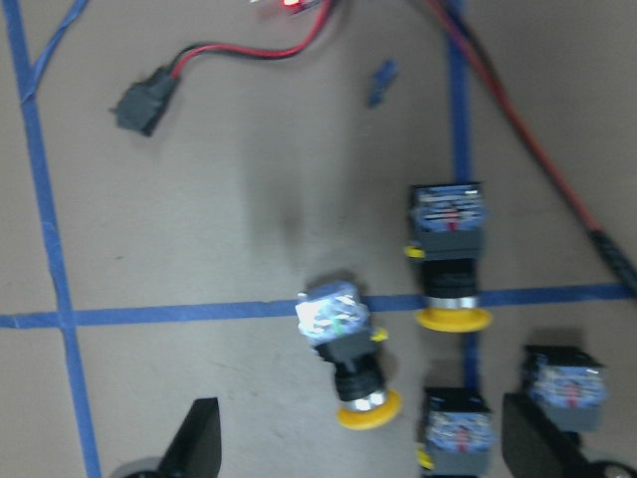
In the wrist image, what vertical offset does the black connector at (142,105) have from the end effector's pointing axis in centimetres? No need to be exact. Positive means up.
+12
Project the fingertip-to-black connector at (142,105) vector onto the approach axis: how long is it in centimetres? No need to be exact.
10
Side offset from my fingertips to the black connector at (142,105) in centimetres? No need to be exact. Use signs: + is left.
+11
